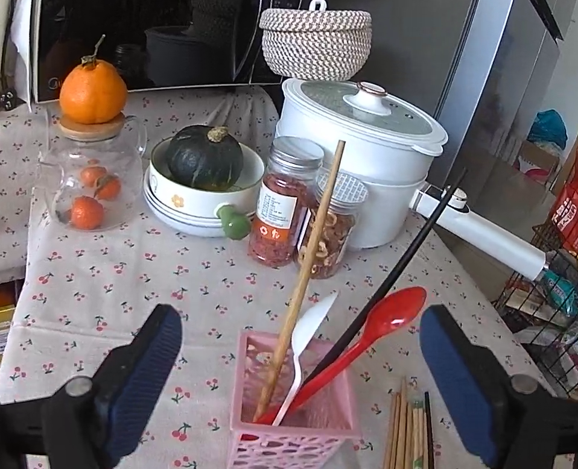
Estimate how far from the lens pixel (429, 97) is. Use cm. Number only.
63.7
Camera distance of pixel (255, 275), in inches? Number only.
16.9
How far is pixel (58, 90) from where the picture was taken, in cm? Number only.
40.1
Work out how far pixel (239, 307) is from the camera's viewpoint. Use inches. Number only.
15.1
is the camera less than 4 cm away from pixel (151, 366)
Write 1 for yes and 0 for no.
0
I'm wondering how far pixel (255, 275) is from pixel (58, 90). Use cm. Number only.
36.3
